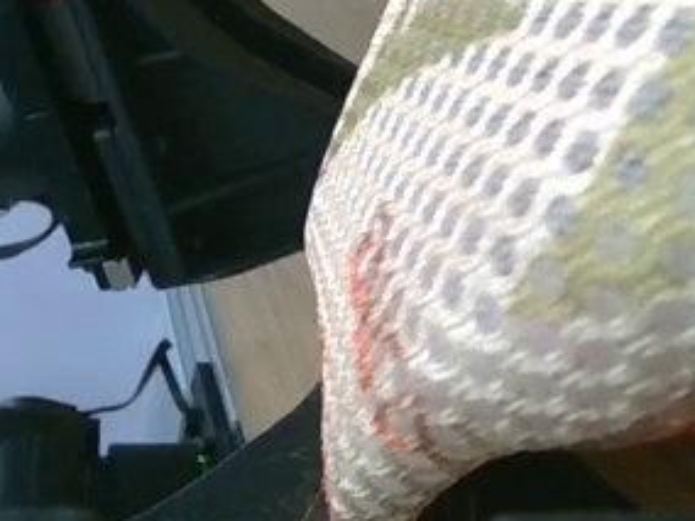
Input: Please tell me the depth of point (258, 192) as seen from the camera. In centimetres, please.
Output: I'd estimate 26.1cm.
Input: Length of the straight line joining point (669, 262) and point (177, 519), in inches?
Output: roughly 1.7in
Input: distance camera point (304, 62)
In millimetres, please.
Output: Approximately 279mm.
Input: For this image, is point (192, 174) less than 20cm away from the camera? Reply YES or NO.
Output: NO.
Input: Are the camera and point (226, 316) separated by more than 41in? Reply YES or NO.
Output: NO.
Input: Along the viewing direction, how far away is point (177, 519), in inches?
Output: Maybe 3.1in.
